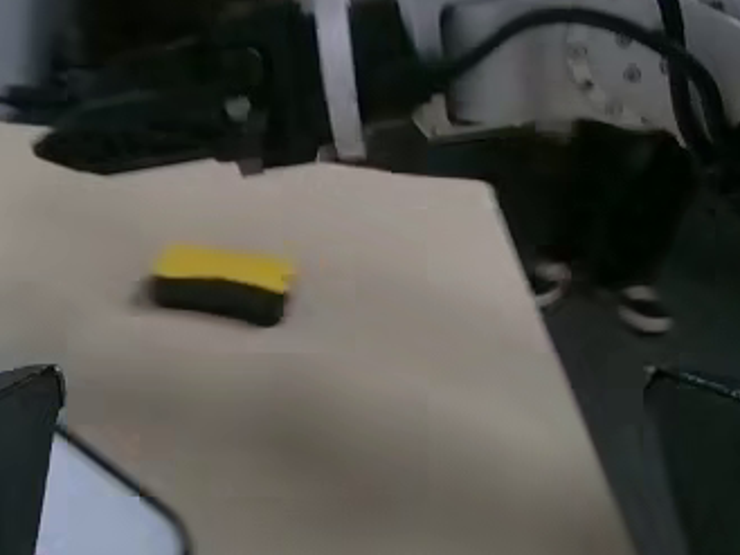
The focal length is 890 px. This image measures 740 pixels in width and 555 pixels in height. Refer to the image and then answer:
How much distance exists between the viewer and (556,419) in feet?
1.300

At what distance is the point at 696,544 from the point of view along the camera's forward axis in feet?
0.313

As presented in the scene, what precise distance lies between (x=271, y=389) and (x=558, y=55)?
17.1cm

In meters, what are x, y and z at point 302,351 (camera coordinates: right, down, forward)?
(-0.031, 0.034, 0.402)

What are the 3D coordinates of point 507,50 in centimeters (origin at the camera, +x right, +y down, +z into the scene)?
(4.6, -7.6, 30.9)

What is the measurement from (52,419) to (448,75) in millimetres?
230

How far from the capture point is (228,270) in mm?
430

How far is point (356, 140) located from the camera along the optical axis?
310 mm

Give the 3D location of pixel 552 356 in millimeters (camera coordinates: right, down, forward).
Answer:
(89, 39, 446)

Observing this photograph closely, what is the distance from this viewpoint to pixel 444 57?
0.308 metres

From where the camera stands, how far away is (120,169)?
0.328 metres

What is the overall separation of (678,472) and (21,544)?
7.1 cm

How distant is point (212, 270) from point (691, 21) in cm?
23.6

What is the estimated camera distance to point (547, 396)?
41.2cm

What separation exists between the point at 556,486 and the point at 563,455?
0.074 feet

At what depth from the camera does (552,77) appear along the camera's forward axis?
0.314 m

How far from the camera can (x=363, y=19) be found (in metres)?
0.306
